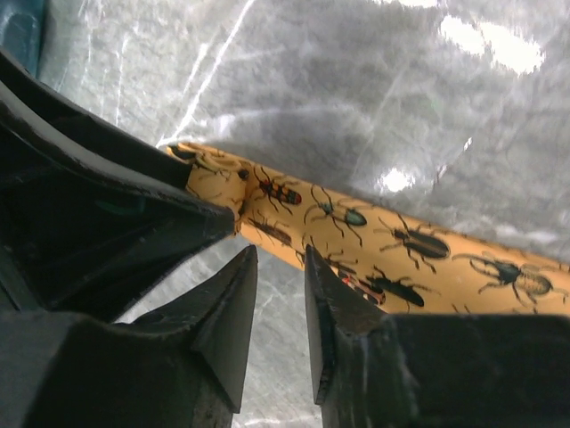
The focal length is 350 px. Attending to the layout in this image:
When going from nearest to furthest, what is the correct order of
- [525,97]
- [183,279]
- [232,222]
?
[525,97]
[232,222]
[183,279]

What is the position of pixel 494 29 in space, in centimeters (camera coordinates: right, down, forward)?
(6.9, -6.2, 11.8)

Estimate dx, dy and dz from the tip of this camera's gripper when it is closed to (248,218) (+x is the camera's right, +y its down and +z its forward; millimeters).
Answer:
(-18, -15, 40)

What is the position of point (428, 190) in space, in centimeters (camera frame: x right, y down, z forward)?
(5.6, -0.9, 14.2)

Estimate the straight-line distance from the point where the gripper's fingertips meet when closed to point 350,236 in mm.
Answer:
32

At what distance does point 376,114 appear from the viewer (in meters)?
0.149

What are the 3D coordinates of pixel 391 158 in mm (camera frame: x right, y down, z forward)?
(42, -23, 149)

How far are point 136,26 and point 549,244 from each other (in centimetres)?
26.1

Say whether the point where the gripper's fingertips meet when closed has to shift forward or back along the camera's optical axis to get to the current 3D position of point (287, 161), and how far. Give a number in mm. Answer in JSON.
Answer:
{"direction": "forward", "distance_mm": 33}

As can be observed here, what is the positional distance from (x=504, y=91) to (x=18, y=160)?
14.9 cm

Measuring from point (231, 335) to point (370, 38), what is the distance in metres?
0.125

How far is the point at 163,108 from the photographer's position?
0.234 metres

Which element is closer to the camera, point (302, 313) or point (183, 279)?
point (302, 313)

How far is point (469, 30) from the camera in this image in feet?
0.401

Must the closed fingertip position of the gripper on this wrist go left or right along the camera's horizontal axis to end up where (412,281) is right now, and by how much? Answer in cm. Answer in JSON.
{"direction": "right", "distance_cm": 5.4}

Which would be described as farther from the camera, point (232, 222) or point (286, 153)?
point (286, 153)

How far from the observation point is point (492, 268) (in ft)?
0.406

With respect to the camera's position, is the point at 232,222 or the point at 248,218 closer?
the point at 232,222

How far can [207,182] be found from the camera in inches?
6.75

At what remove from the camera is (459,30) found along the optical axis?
0.124m

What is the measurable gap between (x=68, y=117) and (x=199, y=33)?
10.1 centimetres

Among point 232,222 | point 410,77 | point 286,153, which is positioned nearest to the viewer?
point 410,77

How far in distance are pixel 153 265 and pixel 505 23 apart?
15.3 cm

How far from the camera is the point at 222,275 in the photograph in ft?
0.357

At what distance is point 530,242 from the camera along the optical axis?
0.410 ft

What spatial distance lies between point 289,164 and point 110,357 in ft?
0.487

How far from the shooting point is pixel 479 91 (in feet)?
0.408
